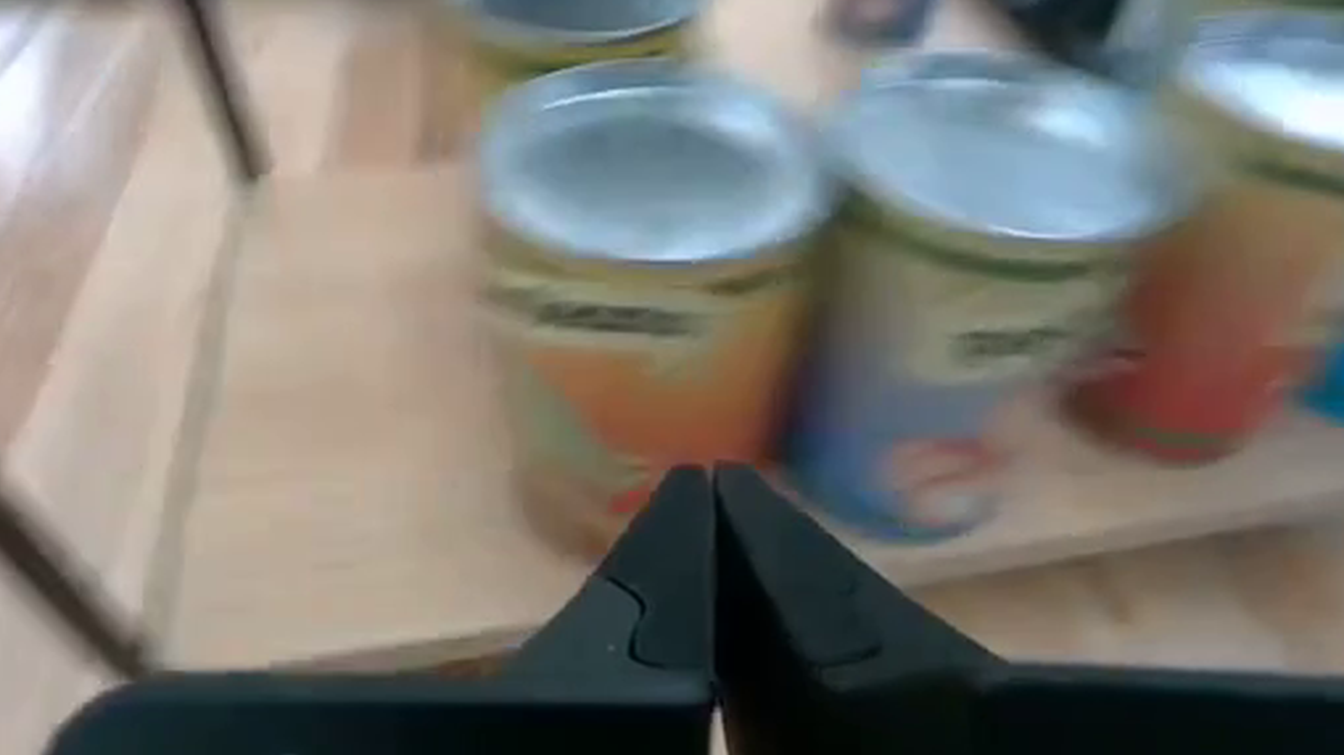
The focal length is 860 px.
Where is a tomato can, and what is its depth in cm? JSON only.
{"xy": [1308, 128], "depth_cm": 17.8}
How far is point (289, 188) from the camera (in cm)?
31.9
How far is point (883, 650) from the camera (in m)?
0.06
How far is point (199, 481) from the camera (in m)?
0.23
